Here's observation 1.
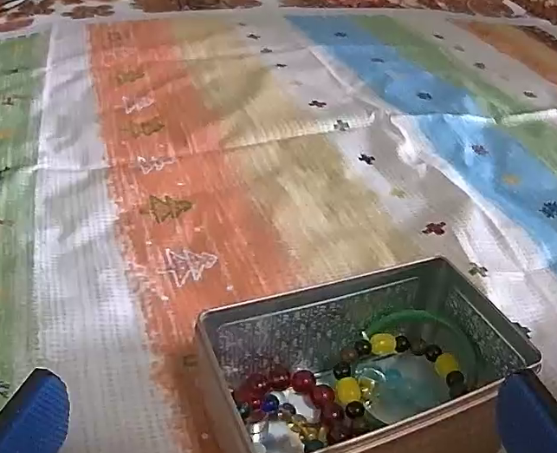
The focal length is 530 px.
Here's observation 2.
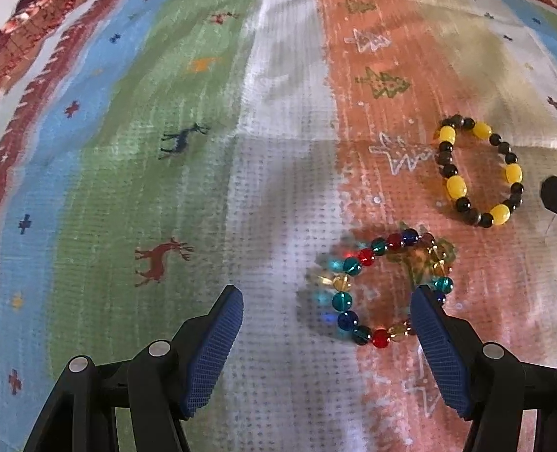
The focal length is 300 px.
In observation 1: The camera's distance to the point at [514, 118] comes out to 59.6 cm.
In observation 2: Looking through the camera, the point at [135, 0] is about 29.8 cm away.
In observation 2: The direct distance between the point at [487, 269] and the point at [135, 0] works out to 49.7 cm.
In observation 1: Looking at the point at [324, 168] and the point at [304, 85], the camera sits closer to the point at [324, 168].
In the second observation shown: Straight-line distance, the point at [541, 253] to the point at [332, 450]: 17.2 cm.
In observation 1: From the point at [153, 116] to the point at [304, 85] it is 18.3 cm.
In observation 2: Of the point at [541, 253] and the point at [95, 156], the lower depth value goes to the point at [541, 253].
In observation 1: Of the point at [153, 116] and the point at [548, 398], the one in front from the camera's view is the point at [548, 398].
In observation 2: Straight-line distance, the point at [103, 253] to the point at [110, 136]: 9.0 cm.
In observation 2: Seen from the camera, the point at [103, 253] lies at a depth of 15.7 cm.
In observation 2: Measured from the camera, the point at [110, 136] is 19.2 cm away.
